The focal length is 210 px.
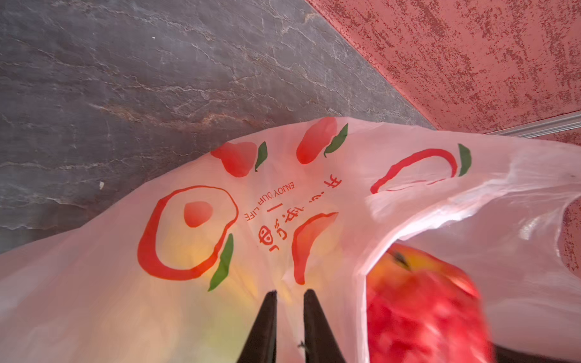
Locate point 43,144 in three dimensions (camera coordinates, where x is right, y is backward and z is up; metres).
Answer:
(-0.192, -0.168, 0.027)

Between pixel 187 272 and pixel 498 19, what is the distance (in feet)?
2.019

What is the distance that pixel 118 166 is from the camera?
0.194 meters

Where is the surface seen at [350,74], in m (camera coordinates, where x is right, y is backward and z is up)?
(0.121, -0.433, 0.201)

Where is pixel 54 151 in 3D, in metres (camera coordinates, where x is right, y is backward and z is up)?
(-0.187, -0.171, 0.023)

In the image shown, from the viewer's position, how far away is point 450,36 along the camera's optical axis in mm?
430

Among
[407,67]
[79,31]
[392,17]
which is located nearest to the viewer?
[79,31]

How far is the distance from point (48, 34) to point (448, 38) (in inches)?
23.69

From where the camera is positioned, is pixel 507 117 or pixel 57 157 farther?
pixel 507 117

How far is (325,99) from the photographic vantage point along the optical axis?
379mm

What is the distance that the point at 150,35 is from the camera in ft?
0.732

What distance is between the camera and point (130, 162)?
0.199m

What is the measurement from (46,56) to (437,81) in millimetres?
691

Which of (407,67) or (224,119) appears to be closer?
(224,119)

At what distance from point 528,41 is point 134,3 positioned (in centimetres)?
66.0

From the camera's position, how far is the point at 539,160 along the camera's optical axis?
0.417 ft

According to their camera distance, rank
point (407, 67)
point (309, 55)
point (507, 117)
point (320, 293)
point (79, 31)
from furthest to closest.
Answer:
1. point (507, 117)
2. point (407, 67)
3. point (309, 55)
4. point (79, 31)
5. point (320, 293)

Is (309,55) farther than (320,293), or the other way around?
(309,55)

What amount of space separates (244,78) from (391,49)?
373 millimetres

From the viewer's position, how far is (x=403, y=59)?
49.6 cm

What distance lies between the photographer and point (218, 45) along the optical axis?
0.879 feet

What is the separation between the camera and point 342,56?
0.426m
